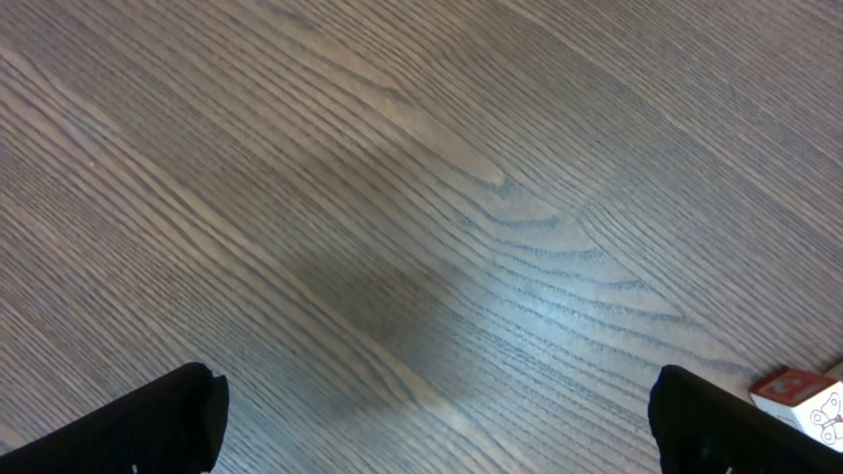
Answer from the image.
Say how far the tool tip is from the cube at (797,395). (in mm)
243 millimeters
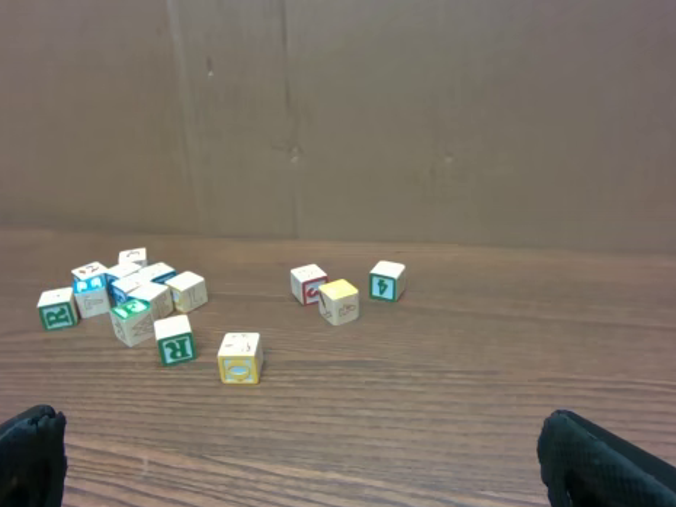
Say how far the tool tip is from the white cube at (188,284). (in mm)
410 millimeters
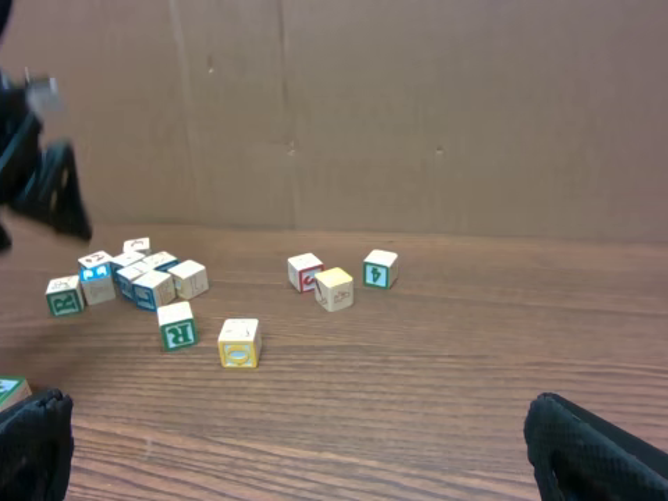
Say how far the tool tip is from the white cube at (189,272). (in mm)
411 millimeters
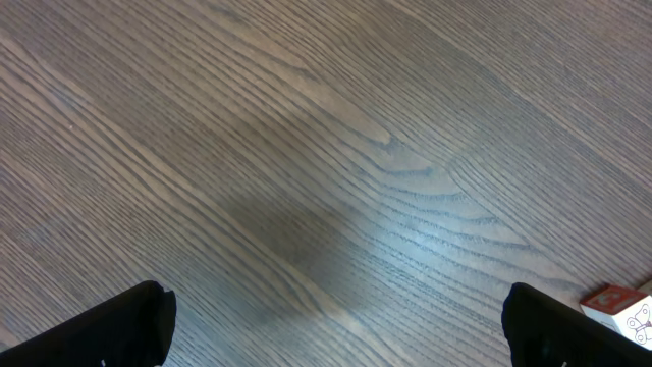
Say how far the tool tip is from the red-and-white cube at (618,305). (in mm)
243 millimeters
